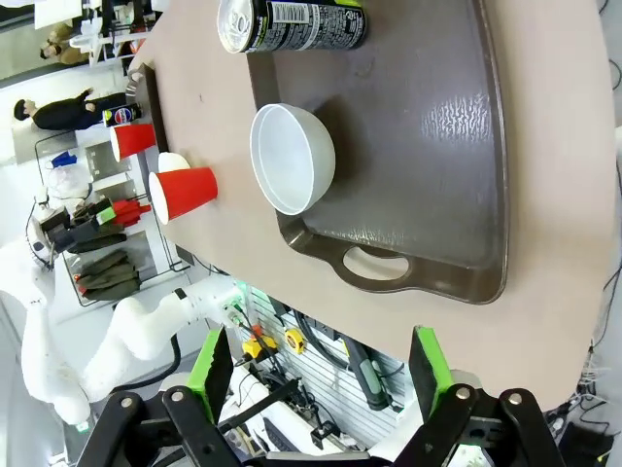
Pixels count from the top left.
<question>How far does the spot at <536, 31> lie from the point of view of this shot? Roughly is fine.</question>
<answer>0.17 m</answer>
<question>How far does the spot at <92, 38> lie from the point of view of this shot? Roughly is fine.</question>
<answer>2.16 m</answer>
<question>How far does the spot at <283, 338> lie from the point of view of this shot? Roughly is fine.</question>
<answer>0.99 m</answer>
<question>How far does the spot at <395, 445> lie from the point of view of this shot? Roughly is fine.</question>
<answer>0.45 m</answer>
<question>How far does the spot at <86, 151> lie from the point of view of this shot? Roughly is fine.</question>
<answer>3.37 m</answer>
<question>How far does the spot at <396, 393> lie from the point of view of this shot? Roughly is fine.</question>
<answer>0.66 m</answer>
